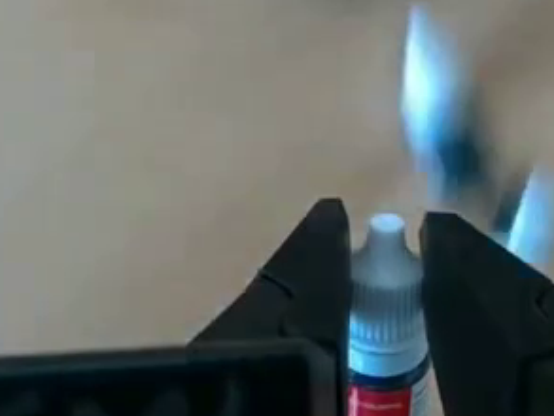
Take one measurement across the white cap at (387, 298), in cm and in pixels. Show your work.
Physical size: about 2.5 cm
Endpoints: (387, 214), (387, 375)
Size in the image = 375 - 214 = 161 px
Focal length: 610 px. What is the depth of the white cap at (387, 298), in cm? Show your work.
Distance = focal length * physical size / size in the image = 610 * 2.5 / 161 = 9.5 cm
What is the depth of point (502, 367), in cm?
6.2
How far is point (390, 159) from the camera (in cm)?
20.0
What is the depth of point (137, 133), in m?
0.185
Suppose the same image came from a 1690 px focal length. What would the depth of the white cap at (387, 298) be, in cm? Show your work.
Distance = focal length * physical size / size in the image = 1690 * 2.5 / 161 = 26.2 cm
